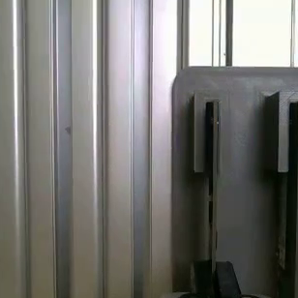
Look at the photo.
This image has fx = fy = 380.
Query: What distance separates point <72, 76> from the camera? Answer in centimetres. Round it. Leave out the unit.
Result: 20
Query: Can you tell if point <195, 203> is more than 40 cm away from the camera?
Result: No
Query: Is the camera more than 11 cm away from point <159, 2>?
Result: Yes
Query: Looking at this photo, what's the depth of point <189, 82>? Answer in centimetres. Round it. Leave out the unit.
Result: 19
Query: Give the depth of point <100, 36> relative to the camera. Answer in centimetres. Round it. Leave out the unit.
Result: 20
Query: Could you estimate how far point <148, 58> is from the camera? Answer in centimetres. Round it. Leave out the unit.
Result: 20
